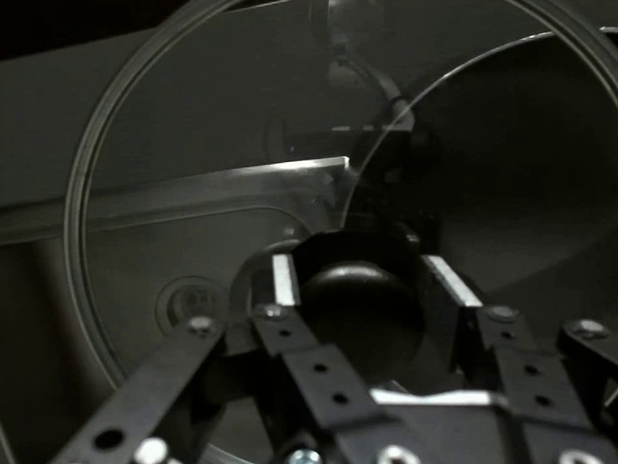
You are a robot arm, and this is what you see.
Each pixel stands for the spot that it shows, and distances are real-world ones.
Operator: Straight-line distance, the point at column 274, row 424 to the point at column 317, row 440? A rough figure will do.
Robot: 3 cm
Operator: Distance of the point at column 340, row 440 from the lens? A rough figure will do.
Robot: 8 cm
Operator: Is the distance from the camera to the point at column 501, row 377 smaller than the distance from the camera to the point at column 475, row 316? True or false?
Robot: true
Operator: Which of these two is further from the camera: the point at column 341, row 360, the point at column 82, row 290?
Robot: the point at column 82, row 290
Operator: Give me the depth of the point at column 317, row 440. A rough figure will do.
Robot: 8 cm
